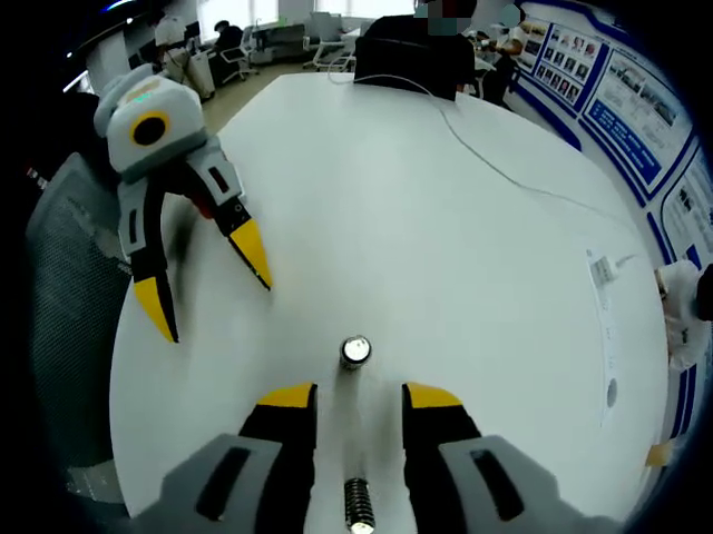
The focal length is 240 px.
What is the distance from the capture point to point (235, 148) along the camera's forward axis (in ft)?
0.832

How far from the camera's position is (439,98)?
382 mm

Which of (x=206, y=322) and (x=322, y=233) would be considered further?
(x=322, y=233)

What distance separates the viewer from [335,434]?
5.19 inches

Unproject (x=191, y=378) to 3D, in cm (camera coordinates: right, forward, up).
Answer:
(-13.2, 13.5, -8.2)

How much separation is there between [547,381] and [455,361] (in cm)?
11.0

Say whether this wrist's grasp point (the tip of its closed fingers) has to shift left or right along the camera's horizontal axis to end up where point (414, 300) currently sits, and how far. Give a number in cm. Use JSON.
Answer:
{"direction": "right", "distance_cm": 3.8}

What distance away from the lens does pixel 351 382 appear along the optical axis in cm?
14.9

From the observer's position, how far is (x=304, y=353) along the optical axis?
15.5 centimetres

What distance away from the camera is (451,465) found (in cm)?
4.5

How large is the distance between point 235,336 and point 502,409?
220mm

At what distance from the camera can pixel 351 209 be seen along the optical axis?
0.700 ft

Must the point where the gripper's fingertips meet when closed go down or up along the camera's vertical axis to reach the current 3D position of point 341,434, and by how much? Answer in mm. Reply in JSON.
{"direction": "down", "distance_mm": 46}

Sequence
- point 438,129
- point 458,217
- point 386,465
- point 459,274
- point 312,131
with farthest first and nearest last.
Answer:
point 438,129 > point 312,131 > point 458,217 > point 459,274 > point 386,465

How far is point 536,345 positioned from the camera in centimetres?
16.7

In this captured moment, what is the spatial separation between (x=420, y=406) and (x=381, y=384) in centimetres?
7.4

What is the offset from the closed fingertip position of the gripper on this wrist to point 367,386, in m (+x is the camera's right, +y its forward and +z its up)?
(0.000, 0.023, -0.015)

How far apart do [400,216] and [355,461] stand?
208 mm

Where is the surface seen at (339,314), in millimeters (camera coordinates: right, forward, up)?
(-16, 170, -29)

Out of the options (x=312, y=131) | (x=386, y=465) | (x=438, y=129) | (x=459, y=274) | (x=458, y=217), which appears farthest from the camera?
(x=438, y=129)

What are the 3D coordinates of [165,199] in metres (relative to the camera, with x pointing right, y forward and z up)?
(-0.248, 0.211, 0.096)

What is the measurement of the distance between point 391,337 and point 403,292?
0.038 m

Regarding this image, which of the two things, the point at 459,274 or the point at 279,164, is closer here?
the point at 459,274

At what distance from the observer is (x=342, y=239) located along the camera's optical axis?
0.198m

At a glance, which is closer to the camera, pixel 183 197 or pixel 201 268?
pixel 201 268

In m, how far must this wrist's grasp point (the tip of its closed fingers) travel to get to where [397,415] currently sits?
0.044

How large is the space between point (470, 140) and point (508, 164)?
0.072 m
